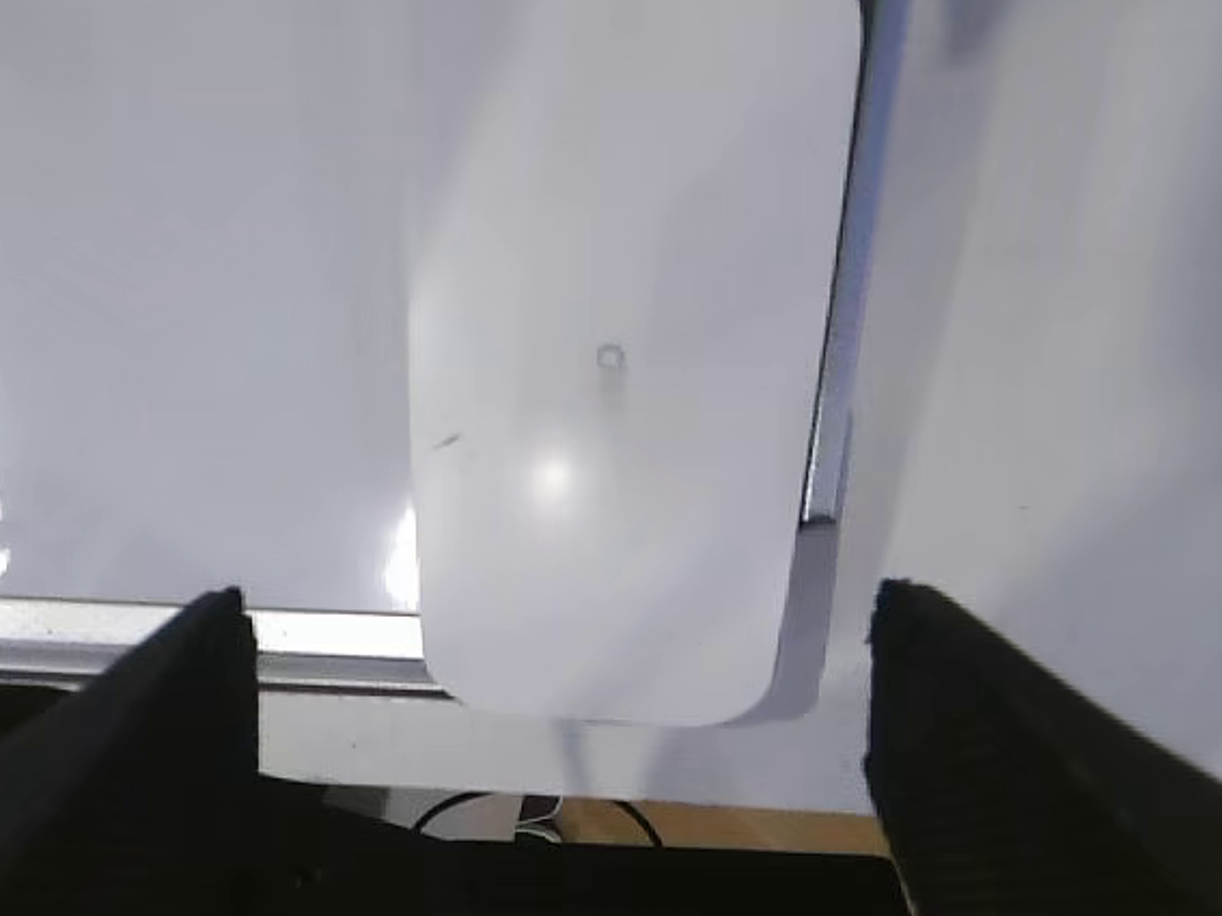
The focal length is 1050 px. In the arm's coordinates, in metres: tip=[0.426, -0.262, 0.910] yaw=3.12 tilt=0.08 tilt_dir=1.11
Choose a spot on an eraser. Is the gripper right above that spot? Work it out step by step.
Eraser: pixel (628, 343)
Going straight down, the gripper lands at: (562, 438)
Gap right in the picture ≈ 0.010 m
Gap up in the picture ≈ 0.015 m
Picture right, in the arm's axes = (cos(yaw), sin(yaw)) = (cos(3.12), sin(3.12)) = (-1.000, 0.022)
Picture up, in the arm's axes = (-sin(yaw), cos(yaw)) = (-0.022, -1.000)
Move = gap right × picture right + gap up × picture up = 0.010 × (-1.000, 0.022) + 0.015 × (-0.022, -1.000) = (-0.010, -0.015) m
Target = tip + move = (0.426, -0.262) + (-0.010, -0.015) = (0.416, -0.277) m
Distance to move = √((-0.010)² + (-0.015)²) = 0.018 m
Lined up (within 0.02 m)? 0.018 < 0.02, so yes
